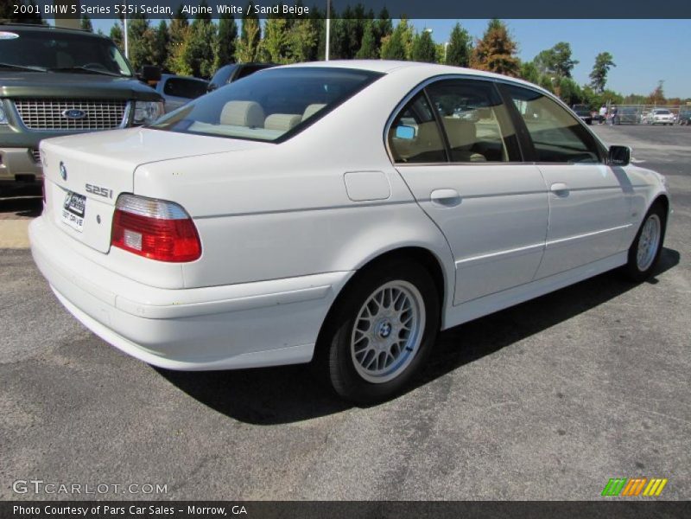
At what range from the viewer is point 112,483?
2.34m

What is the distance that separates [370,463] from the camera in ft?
8.37

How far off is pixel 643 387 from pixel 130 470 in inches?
108

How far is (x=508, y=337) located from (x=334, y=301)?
1.74m

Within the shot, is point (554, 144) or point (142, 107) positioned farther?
point (142, 107)

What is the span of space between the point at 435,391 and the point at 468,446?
1.70 ft

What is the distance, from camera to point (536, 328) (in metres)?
4.13

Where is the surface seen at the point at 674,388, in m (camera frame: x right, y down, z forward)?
(1.87, 0.73, 3.35)

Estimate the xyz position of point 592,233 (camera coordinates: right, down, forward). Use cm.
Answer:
(175, -19, 418)

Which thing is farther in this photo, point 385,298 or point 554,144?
point 554,144

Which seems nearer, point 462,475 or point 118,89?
point 462,475

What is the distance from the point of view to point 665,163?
52.4ft

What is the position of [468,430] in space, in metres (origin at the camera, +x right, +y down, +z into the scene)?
(0.59, 0.82, 2.83)

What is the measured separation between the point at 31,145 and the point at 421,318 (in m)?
4.57

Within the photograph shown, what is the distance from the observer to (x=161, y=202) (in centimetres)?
224

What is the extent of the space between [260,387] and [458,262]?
4.10 feet

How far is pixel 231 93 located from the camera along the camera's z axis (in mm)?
3471

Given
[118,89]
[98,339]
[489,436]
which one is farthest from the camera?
[118,89]

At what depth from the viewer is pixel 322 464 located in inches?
99.3

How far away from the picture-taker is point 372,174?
8.96 feet

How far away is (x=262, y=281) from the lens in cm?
240

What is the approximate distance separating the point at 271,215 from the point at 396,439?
47.1 inches

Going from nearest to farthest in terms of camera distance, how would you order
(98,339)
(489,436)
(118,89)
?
(489,436) → (98,339) → (118,89)
